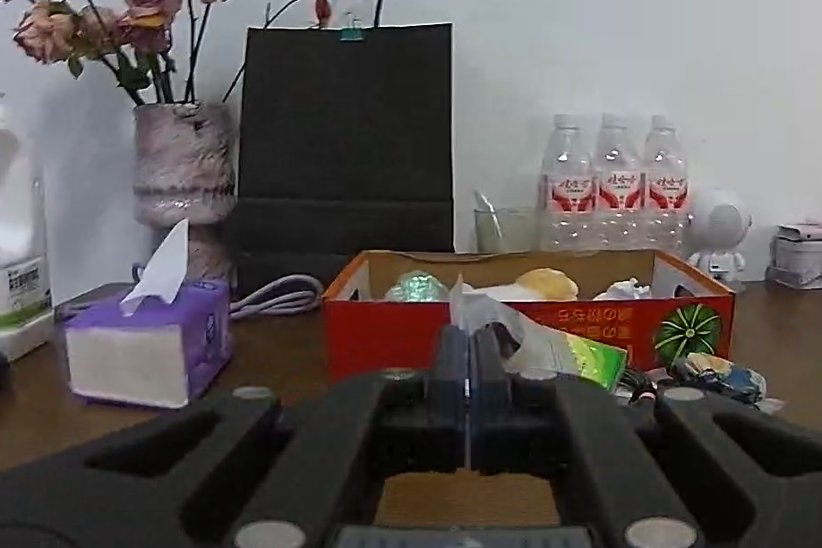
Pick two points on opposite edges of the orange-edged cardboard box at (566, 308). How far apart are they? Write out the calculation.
Physical size ≈ 31.7 cm
Edge pixels: (325, 315), (733, 304)
Size in the image = √((733 - 325)² + (315 - 304)²) = 408 px
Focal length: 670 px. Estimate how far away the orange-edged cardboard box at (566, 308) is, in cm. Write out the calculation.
Distance = focal length · physical size / size in the image = 670 · 31.7 / 408 = 52.1 cm
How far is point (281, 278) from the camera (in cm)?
69.5
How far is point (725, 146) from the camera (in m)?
0.856
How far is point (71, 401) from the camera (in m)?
0.417
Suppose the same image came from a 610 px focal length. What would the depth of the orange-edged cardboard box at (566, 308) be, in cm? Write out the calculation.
Distance = focal length · physical size / size in the image = 610 · 31.7 / 408 = 47.4 cm
